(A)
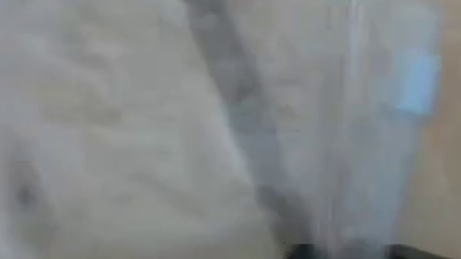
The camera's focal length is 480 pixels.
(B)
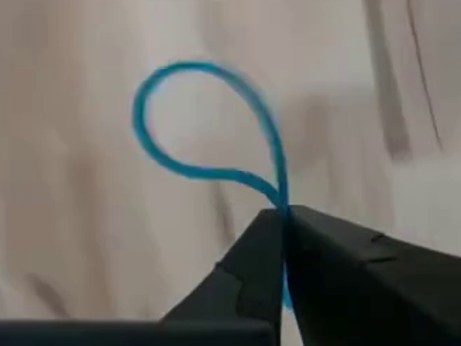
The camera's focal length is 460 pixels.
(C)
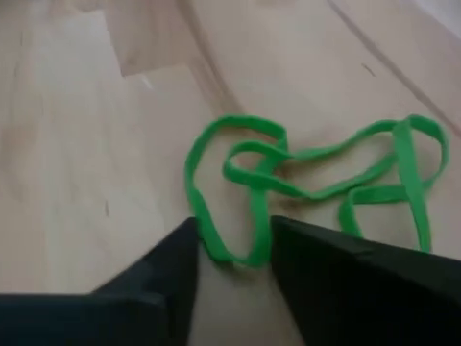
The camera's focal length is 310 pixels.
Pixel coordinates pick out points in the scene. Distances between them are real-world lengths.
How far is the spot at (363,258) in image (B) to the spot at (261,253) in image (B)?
The spot at (261,253) in image (B) lies at a distance from the spot at (363,258) in image (B) of about 1.8 centimeters.
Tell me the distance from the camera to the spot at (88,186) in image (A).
The spot at (88,186) in image (A) is at a depth of 11.4 centimeters.
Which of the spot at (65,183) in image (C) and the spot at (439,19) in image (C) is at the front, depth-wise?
Comparing how far the spot at (65,183) in image (C) and the spot at (439,19) in image (C) are from the camera, the nearer is the spot at (65,183) in image (C).
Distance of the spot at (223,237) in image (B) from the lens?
As far as I can tell, the spot at (223,237) in image (B) is 19.1 centimeters from the camera.
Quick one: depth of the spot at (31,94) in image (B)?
Seen from the camera, the spot at (31,94) in image (B) lies at a depth of 19.6 centimeters.
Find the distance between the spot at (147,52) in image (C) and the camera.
Seen from the camera, the spot at (147,52) in image (C) lies at a depth of 16.4 centimeters.
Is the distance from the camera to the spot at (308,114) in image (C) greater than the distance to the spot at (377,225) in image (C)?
Yes
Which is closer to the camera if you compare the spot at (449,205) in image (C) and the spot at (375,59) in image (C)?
Looking at the spot at (449,205) in image (C) and the spot at (375,59) in image (C), the camera sits closer to the spot at (449,205) in image (C).
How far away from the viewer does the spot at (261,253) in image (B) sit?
In camera coordinates, the spot at (261,253) in image (B) has a depth of 8.0 centimeters.
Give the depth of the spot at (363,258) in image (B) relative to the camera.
The z-distance from the camera to the spot at (363,258) in image (B) is 6.8 centimeters.
